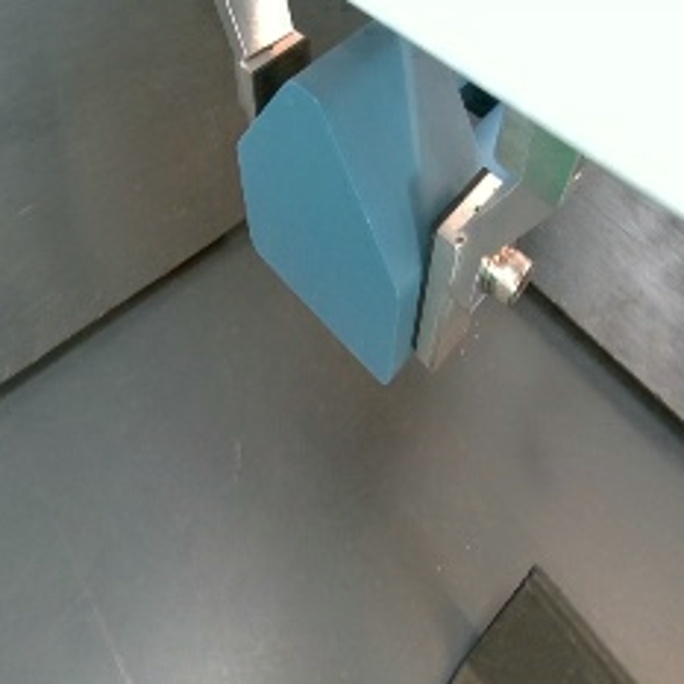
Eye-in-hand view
The camera sees the spot at pixel [438, 1] at a depth of 2.8 inches.
The scene depth at the spot at pixel [242, 509] is 8.1 inches.
A straight line from the spot at pixel [57, 104] to the spot at pixel [438, 1] would be 8.6 inches long.
In camera coordinates, the spot at pixel [656, 295] has a depth of 9.5 inches.
